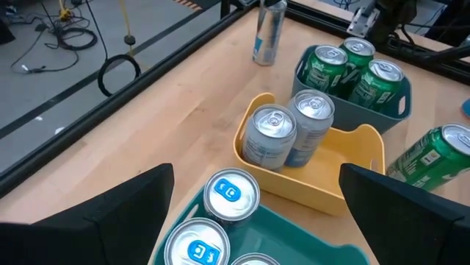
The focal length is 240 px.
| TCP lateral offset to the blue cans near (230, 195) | Left by 1.6 cm |
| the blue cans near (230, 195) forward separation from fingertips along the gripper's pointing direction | 8.7 cm |
